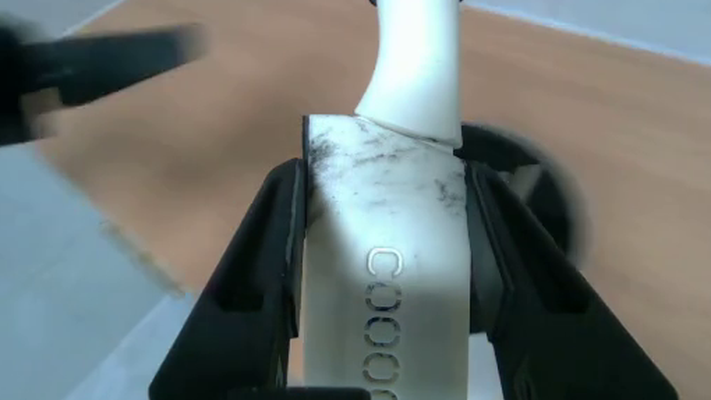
Prompt: What's the depth of pixel (363, 319) in this frame, in centimetres?
Response: roughly 12.0 centimeters

Prompt: how far away is pixel (173, 259) from the camera in this shot
(in centimetres)
Response: roughly 53.5 centimeters

Prompt: Pixel (17, 198) is it farther from camera than pixel (289, 84)? Reply YES or NO.
Response: YES

Prompt: Depth of pixel (438, 241) from the viewer, in centimetres?
Response: roughly 12.2 centimeters

Prompt: Can you tell how far pixel (538, 46) is from the camera, in centimetres?
Response: roughly 67.7 centimeters

Prompt: How far is pixel (121, 124) from me, looking through this camera, in centimetres?
Response: roughly 71.6 centimeters

